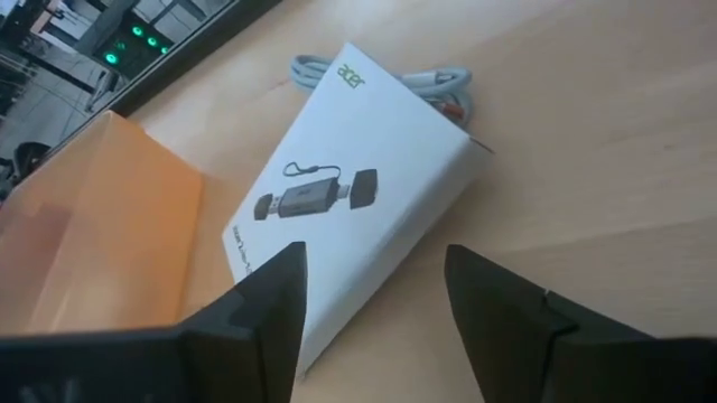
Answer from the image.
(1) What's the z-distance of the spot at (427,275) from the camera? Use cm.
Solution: about 13 cm
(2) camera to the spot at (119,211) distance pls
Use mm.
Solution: about 198 mm
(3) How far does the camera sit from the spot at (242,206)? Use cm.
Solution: about 18 cm
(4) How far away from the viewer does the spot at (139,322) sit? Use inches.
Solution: about 7 in
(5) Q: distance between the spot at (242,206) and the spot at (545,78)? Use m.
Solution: about 0.14 m
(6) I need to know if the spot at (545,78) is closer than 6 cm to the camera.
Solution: no
